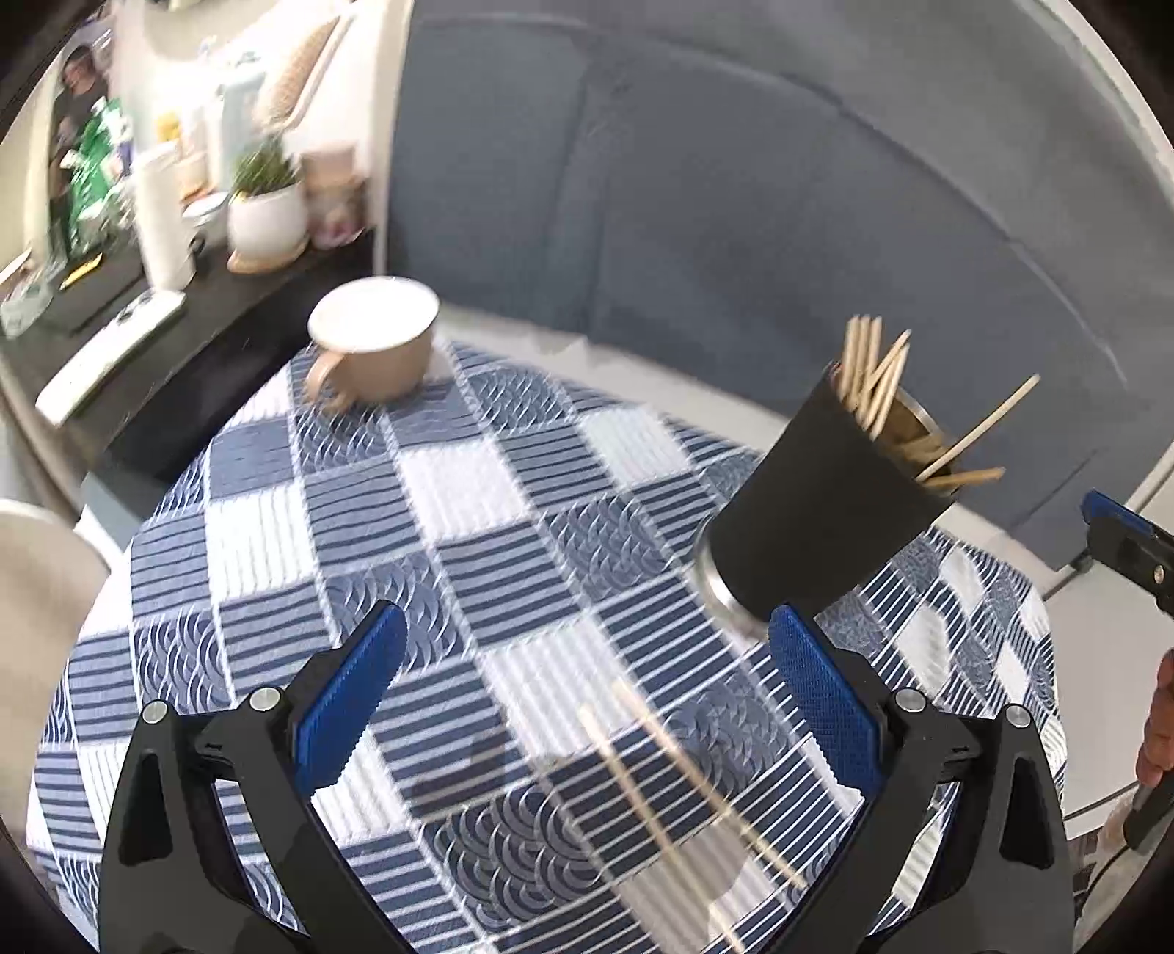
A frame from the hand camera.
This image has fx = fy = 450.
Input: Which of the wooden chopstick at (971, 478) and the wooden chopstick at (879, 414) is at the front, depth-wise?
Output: It's the wooden chopstick at (971, 478).
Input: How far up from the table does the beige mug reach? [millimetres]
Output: It stands 68 mm high.
